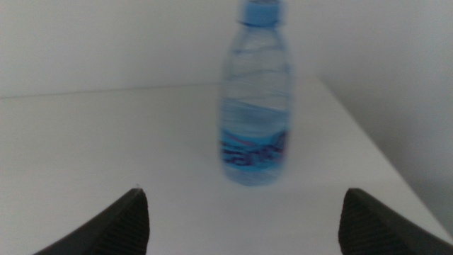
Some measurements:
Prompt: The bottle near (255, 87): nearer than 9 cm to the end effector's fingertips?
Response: no

